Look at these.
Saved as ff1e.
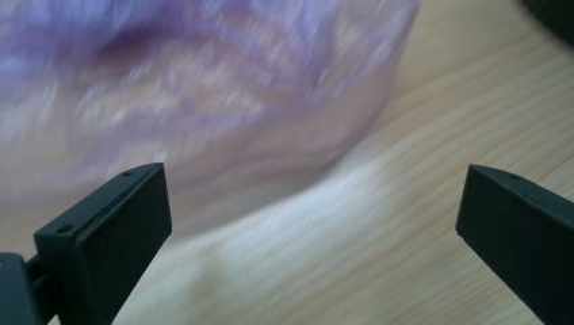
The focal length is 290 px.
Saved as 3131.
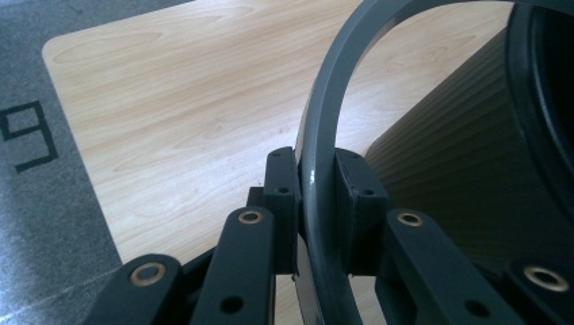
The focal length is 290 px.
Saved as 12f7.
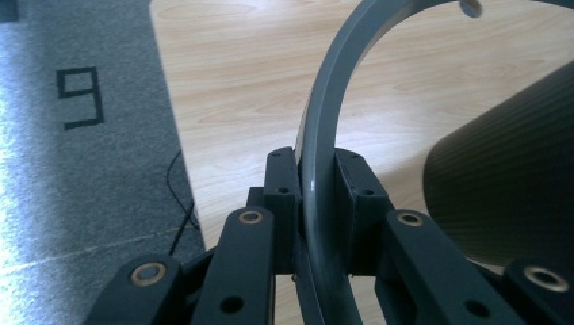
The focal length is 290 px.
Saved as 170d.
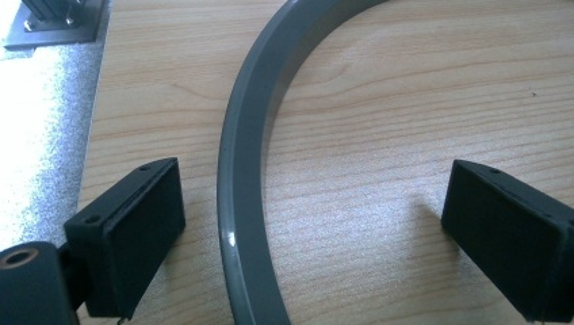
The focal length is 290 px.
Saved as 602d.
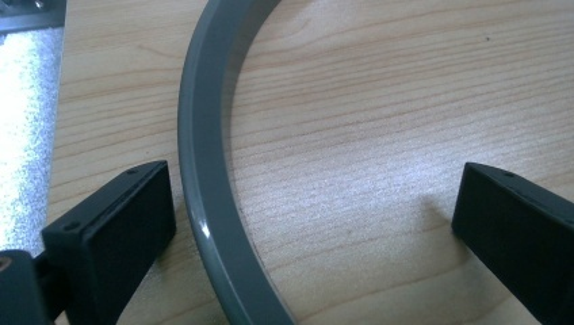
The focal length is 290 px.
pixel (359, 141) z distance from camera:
11.0cm
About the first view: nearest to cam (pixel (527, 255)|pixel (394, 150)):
pixel (527, 255)
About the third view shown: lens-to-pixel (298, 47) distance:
43.6cm
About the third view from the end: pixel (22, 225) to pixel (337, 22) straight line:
100.5cm
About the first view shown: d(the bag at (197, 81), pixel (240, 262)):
10.6cm
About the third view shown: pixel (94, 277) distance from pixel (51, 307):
11.7cm
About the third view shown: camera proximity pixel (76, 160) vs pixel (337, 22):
pixel (337, 22)
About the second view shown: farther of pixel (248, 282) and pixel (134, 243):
pixel (134, 243)
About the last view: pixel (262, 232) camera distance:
9.7cm
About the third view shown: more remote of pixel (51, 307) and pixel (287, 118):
pixel (51, 307)
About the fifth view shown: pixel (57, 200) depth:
10.1cm
